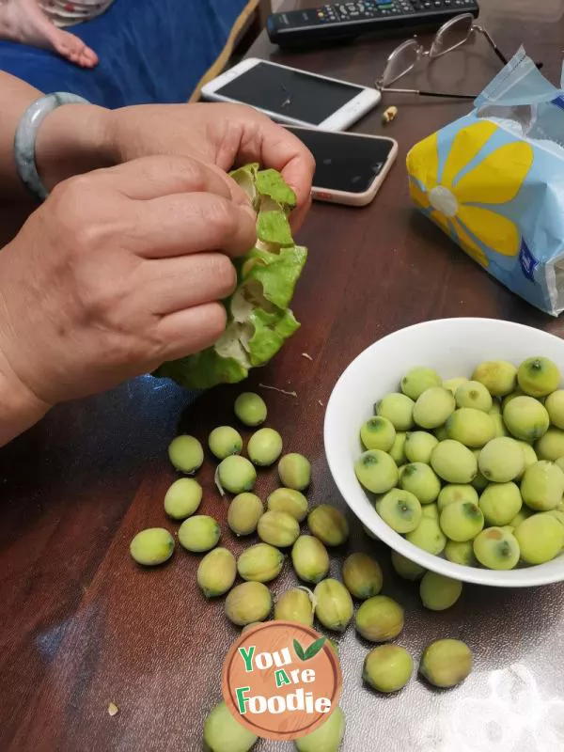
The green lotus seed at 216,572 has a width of 0.018 m.
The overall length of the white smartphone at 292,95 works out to 0.127 m.
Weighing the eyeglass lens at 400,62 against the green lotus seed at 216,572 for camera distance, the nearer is the green lotus seed.
